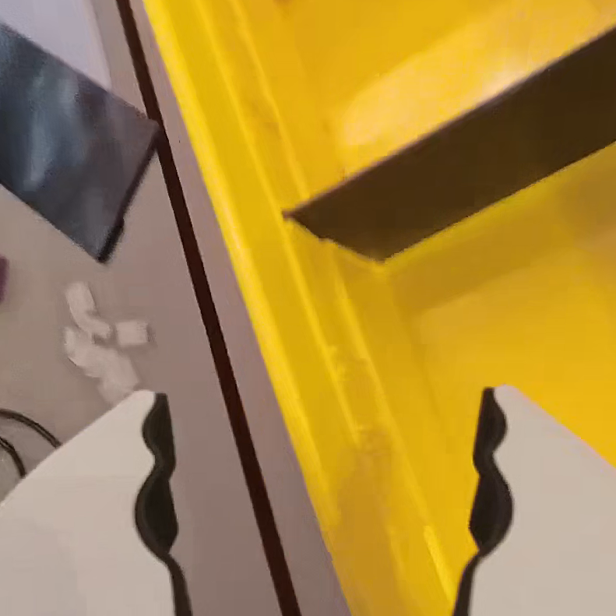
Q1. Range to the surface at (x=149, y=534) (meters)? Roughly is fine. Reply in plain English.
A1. As far as I can tell, the surface at (x=149, y=534) is 0.09 m from the camera.

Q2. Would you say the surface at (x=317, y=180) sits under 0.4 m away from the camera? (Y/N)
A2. Y

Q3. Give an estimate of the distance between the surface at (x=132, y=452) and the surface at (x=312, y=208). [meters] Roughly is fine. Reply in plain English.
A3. Taking depth into account, the surface at (x=132, y=452) and the surface at (x=312, y=208) are 0.11 m apart.

